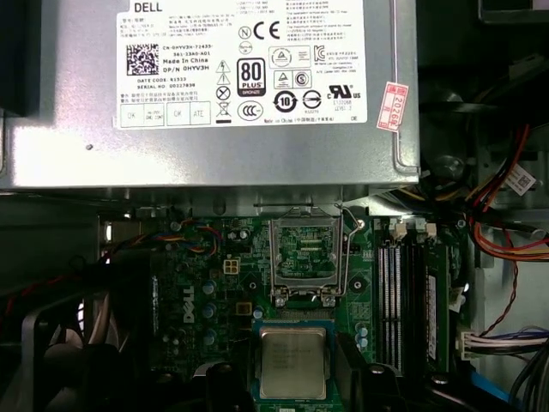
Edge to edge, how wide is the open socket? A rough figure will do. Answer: ~5 cm
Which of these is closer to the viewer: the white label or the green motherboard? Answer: the white label
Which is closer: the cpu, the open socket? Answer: the cpu
